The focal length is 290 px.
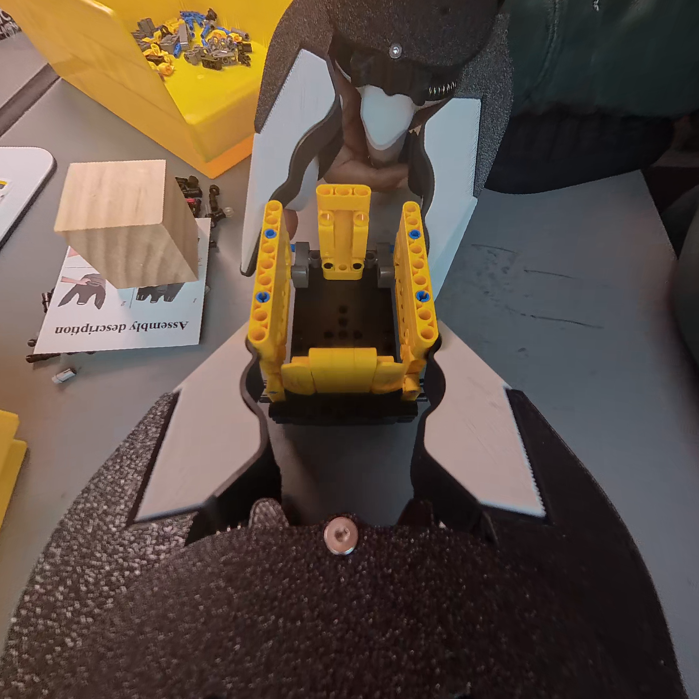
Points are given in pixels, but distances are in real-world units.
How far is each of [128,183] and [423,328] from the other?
0.596 ft

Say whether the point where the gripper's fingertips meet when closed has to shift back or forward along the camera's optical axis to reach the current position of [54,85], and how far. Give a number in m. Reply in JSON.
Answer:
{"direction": "forward", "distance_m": 0.165}

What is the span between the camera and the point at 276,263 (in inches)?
4.63

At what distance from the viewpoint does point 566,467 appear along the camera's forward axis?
6.8 centimetres

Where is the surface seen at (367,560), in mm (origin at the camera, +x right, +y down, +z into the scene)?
(3, 35, 49)

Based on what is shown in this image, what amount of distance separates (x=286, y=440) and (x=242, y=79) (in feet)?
1.223

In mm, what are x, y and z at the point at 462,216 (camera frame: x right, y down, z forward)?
(52, -61, 136)

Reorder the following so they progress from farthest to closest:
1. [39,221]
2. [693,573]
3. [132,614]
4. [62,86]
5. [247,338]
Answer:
[62,86] → [39,221] → [693,573] → [247,338] → [132,614]

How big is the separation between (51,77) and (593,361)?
1.926 feet

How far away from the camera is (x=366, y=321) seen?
0.515ft

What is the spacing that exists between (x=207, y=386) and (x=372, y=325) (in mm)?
89

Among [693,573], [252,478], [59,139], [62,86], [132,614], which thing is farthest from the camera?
[62,86]

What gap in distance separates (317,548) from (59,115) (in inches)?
18.18

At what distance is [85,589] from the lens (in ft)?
0.159

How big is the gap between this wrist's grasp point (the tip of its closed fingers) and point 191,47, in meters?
0.423

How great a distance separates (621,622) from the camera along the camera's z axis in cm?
4.6

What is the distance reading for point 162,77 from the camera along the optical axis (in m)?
0.311

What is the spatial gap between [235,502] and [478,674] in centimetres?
5.0

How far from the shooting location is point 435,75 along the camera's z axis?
0.443 feet

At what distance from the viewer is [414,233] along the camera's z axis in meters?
0.127

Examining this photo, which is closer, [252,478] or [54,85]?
[252,478]

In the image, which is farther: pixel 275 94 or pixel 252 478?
pixel 275 94

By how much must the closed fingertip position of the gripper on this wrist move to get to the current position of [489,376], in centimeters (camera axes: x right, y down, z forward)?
(4.6, 2.3, -5.6)

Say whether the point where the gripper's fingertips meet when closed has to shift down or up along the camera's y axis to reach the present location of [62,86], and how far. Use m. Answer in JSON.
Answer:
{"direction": "up", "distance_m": 0.269}

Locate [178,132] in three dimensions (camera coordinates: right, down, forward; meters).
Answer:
(-0.127, -0.161, 0.218)

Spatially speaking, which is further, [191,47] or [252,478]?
[191,47]

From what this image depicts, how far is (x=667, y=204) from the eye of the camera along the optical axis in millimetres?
239
